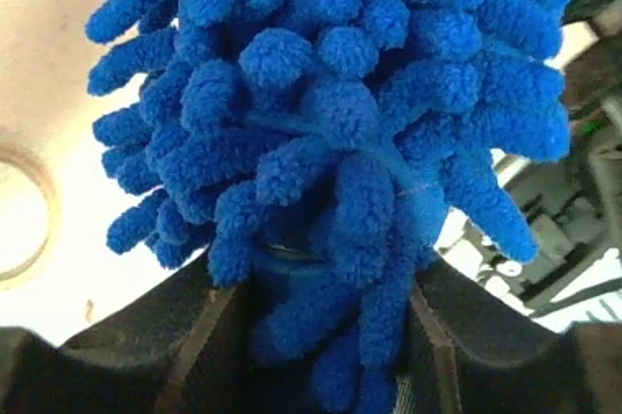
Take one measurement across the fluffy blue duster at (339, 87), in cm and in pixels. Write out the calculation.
Real size ≈ 9.1 cm
Edges: (90, 87), (562, 87)
Apparent size = 562 - 90 = 472 px
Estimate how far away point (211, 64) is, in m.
0.102
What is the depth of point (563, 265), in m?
0.393
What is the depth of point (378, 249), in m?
0.098
